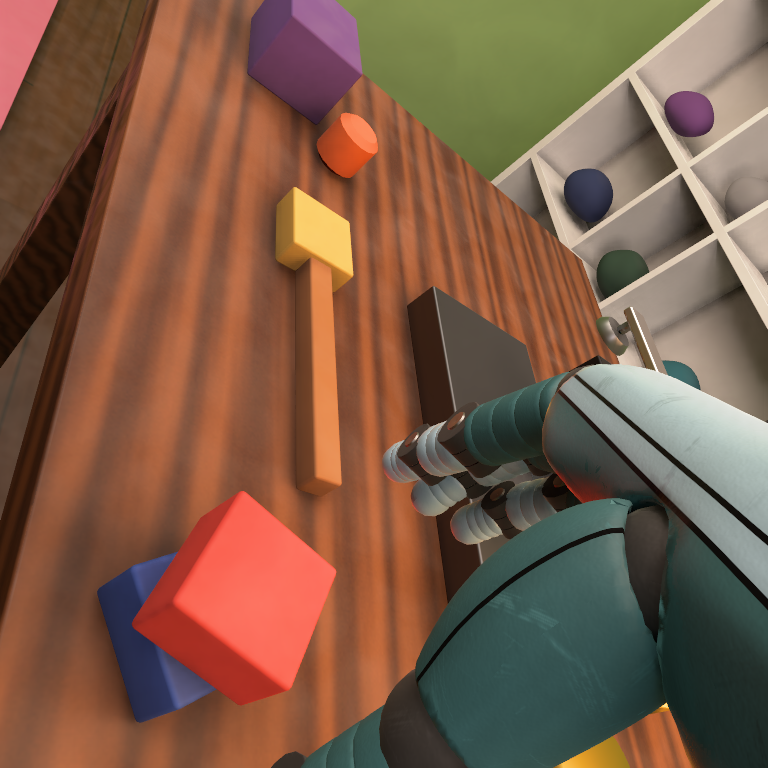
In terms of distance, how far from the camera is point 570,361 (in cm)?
70.2

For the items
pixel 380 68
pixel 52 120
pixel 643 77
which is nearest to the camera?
pixel 52 120

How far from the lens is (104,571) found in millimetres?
245

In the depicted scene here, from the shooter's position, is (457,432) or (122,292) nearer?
(457,432)

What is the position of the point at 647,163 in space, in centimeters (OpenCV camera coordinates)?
(88.1, -73.8, 214.8)

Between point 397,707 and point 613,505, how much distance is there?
41 millimetres

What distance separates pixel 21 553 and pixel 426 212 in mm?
484

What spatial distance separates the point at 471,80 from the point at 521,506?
280.9 centimetres

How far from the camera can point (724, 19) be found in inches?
74.91

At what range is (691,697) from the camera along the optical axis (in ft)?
0.209

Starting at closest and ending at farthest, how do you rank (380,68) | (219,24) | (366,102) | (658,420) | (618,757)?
(658,420) → (618,757) → (219,24) → (366,102) → (380,68)

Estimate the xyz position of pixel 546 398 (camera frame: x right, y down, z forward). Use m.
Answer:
(0.032, 0.003, 0.125)

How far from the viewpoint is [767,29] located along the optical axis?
193.8cm

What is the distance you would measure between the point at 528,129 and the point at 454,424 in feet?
9.849

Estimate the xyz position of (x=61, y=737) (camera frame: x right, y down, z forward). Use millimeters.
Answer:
(-105, 116, 210)

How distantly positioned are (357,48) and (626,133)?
6.427 ft

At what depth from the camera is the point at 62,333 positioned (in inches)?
11.91

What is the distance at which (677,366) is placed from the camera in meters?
1.618

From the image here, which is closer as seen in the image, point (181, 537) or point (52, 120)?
point (181, 537)

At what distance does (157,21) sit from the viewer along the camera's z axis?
45.0 centimetres

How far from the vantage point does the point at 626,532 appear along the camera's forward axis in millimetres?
78

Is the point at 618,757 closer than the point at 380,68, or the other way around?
the point at 618,757

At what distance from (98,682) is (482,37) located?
2.751 meters
